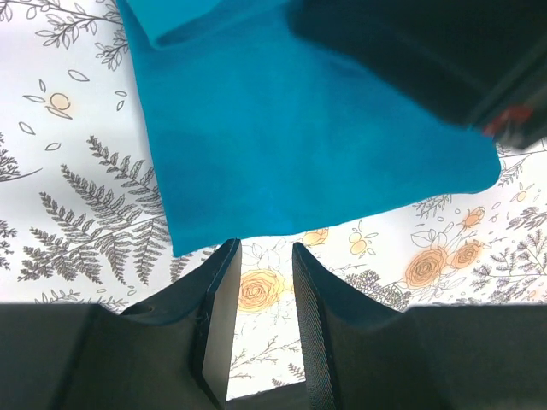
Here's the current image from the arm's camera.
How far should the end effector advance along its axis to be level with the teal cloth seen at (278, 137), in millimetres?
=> The teal cloth lies ahead of the gripper tips, along the gripper axis, by 63 millimeters.
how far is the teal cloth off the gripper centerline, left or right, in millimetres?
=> Laterally, the teal cloth lies away from the gripper tips by 7 millimeters to the right.
